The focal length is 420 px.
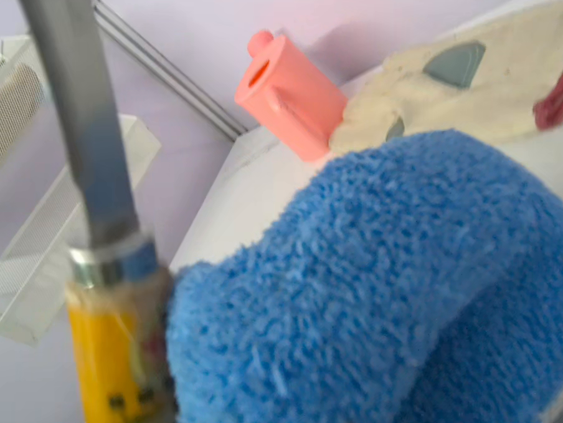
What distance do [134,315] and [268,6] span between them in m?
0.573

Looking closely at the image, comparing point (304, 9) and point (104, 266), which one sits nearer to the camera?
point (104, 266)

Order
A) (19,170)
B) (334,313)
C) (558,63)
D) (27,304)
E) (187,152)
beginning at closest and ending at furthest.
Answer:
(334,313)
(558,63)
(27,304)
(19,170)
(187,152)

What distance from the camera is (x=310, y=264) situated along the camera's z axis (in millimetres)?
65

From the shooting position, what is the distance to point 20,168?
0.659 meters

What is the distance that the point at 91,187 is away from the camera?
70mm

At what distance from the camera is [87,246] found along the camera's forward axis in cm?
7.3

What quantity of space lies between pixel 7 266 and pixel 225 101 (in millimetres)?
463

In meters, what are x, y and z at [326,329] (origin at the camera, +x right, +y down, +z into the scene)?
(0.006, 0.016, 0.062)

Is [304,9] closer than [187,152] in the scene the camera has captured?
Yes

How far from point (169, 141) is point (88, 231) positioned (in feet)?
2.537

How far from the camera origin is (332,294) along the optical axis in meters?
0.064

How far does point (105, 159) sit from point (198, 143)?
2.614ft

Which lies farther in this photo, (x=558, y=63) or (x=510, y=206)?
(x=558, y=63)

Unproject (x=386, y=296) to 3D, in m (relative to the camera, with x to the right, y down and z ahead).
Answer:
(0.016, 0.012, 0.065)

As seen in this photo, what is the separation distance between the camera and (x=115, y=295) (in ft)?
0.243

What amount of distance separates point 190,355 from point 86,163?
1.33 inches

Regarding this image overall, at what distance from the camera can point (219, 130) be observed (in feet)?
2.846

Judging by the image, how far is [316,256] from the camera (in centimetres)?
6.6

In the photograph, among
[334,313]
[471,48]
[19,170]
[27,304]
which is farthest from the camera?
[19,170]

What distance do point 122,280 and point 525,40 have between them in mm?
370

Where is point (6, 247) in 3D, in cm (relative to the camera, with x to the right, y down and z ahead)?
(-43.3, 5.1, 64.3)

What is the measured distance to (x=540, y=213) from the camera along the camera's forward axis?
0.081 m
